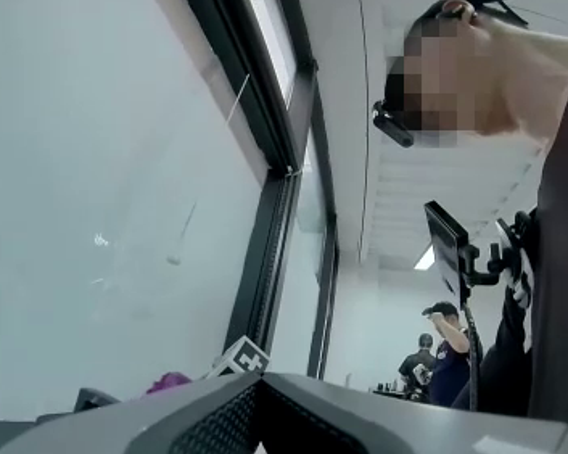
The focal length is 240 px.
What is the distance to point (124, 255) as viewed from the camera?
12.90 inches

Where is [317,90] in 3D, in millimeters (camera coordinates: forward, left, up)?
(1597, -241, 938)

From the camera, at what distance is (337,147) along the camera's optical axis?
2035mm

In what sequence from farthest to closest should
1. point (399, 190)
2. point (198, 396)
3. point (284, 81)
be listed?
1. point (399, 190)
2. point (284, 81)
3. point (198, 396)

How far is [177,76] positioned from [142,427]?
534 millimetres

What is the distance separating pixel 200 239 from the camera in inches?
20.56

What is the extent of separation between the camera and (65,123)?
0.742 feet

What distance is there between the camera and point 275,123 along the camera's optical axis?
2.292ft

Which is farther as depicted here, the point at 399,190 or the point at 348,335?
the point at 348,335

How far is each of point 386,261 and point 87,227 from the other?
408.9 centimetres

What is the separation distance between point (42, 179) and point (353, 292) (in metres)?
3.845

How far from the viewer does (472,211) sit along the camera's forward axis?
262.3cm

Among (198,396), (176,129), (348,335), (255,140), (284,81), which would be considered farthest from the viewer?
(348,335)

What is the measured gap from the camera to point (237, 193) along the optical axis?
0.688 m

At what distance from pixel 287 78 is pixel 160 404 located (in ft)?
4.832

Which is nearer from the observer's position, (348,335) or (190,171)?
(190,171)

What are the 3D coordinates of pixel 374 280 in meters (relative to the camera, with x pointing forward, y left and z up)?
(3.700, -1.440, -0.830)

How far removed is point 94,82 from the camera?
25.7 centimetres

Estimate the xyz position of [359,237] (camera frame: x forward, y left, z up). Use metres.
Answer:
(3.340, -1.053, -0.134)

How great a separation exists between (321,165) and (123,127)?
1986mm

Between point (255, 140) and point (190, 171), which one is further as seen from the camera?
point (255, 140)

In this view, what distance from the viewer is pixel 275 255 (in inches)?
30.85

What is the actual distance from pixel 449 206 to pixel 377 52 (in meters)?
2.099
